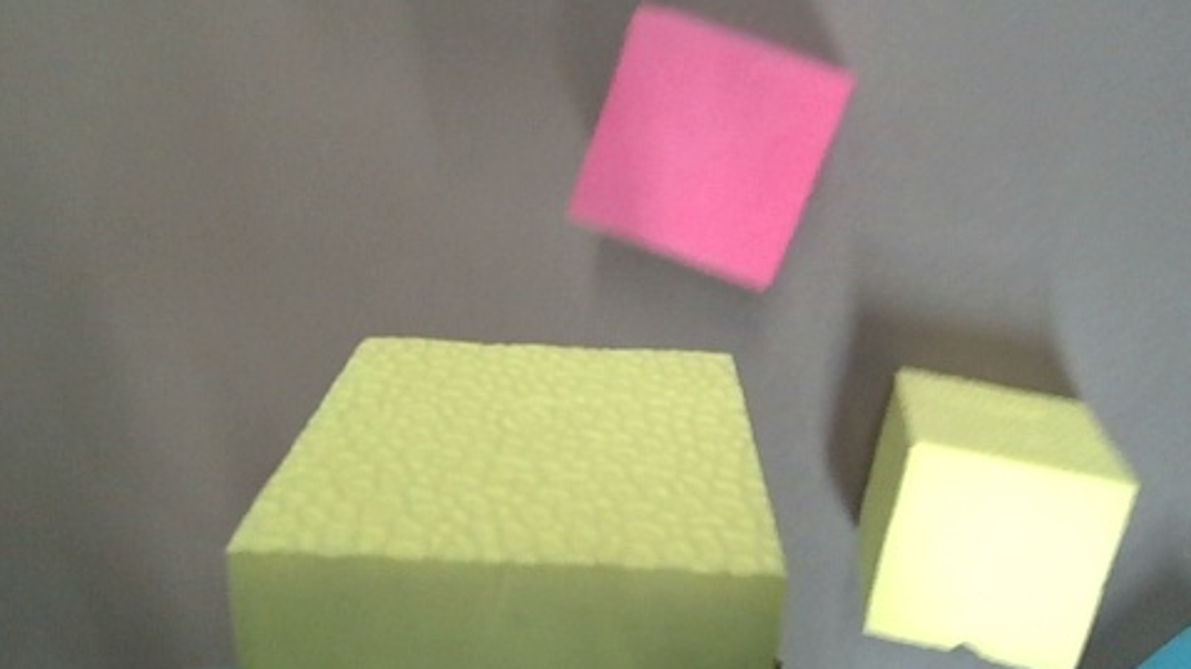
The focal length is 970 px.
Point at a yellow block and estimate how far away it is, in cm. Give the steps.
Pixel: (510, 560)
Opposite edges: (232, 605), (781, 605)
Span in pixels = 781 − 232 = 549 px
Real span ≈ 6.0 cm
Depth = focal length × real span ÷ span in pixels = 970 × 6.0 ÷ 549 = 10.6 cm
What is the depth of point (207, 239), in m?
0.359
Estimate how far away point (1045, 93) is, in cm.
28.7
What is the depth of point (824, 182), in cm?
30.7
